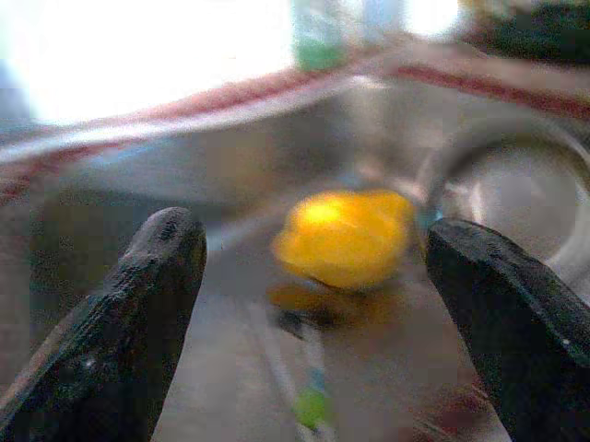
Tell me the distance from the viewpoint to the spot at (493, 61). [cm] Around 39.2 cm.
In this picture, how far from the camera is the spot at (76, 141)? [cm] I'd say 32.0 cm.
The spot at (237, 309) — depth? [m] Estimated at 0.358 m.
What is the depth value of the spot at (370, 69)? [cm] 42.8 cm.
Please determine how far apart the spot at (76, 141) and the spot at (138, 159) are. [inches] Roughly 2.0 in in a straight line.
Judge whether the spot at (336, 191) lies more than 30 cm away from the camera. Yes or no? Yes
